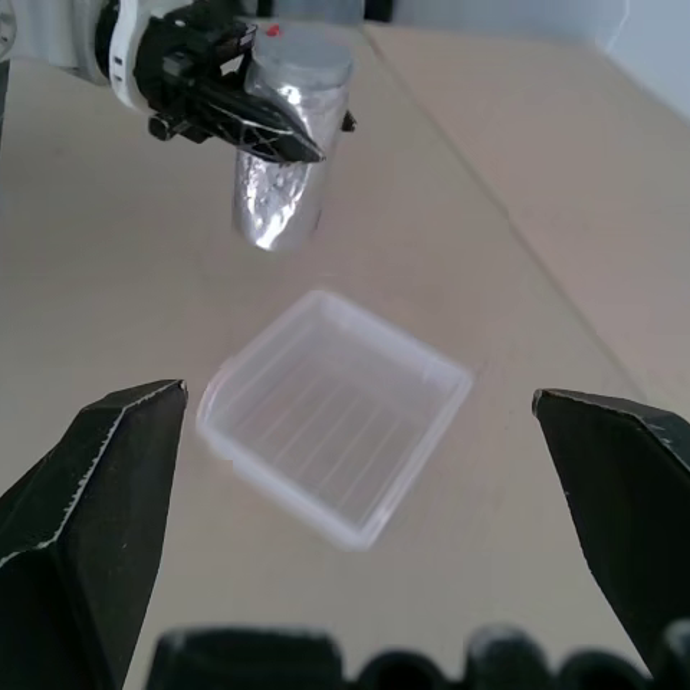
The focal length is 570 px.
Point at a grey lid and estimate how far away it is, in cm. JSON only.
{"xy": [298, 53], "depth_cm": 29.3}
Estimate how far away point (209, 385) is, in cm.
31.4
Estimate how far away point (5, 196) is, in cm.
37.5
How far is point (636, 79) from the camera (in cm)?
83.4
